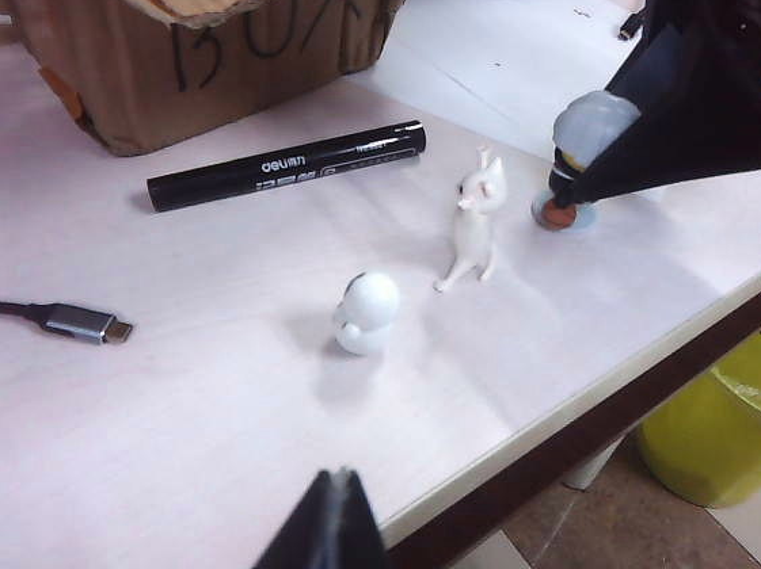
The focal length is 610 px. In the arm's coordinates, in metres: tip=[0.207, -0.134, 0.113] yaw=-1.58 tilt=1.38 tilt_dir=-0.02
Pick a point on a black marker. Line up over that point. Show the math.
Black marker: pixel (288, 165)
Where the gripper would land: below the image
Error right in the image ≈ -0.042 m
Error up in the image ≈ 0.204 m
Image right, in the arm's axes = (cos(yaw), sin(yaw)) = (cos(-1.58), sin(-1.58)) = (-0.009, -1.000)
Image up, in the arm's axes = (-sin(yaw), cos(yaw)) = (1.000, -0.009)
Move = error right * image right + error up * image up = -0.042 * (-0.009, -1.000) + 0.204 * (1.000, -0.009) = (0.204, 0.040) m
Goal = tip + move = (0.207, -0.134) + (0.204, 0.040) = (0.411, -0.094) m
Length of the move = sqrt(0.204^2 + 0.040^2) = 0.208 m
Lined up already (within 0.02 m)? 0.208 >= 0.02, so no
